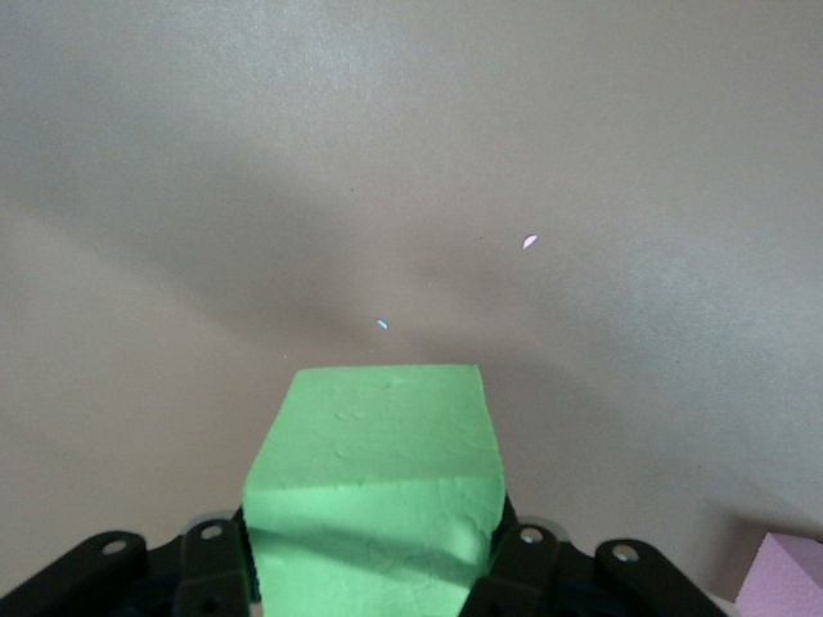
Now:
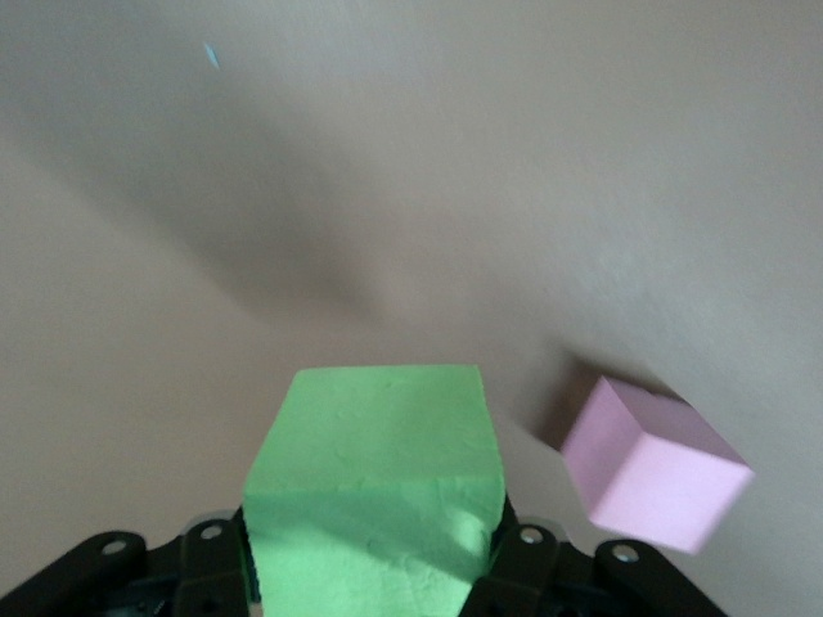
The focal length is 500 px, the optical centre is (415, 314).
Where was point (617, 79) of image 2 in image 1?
[746, 287]
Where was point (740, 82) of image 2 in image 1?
out of view
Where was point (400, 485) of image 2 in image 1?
moved
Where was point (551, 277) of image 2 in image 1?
[704, 454]
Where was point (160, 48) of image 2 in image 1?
[339, 325]
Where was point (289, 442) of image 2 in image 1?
moved
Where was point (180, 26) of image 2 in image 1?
[355, 306]
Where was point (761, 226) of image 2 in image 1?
out of view
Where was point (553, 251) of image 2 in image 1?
[704, 433]
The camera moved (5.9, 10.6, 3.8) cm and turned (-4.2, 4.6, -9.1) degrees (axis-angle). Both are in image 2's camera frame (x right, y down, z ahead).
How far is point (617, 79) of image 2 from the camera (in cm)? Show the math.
Match in image 1: (746, 287)
Lens distortion: small
Without the rotation = (746, 287) rotated by (4.2, -4.6, 9.1) degrees = (695, 300)
Parallax in y = 300 - 79 = 221 px
Pixels from centre = 300 - 314 = -14 px
Depth = (focal length · move down - pixels from centre · move ahead) / parallax = (500 · 10.6 - (-14) · 3.8) / 221 = (5300 - (-53.2)) / 221 = 5353.2 / 221 = 24.2 cm
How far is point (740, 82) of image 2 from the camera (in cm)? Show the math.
Match in image 1: out of view, so can't triangulate
Depth by eye ≈ 23.8 cm
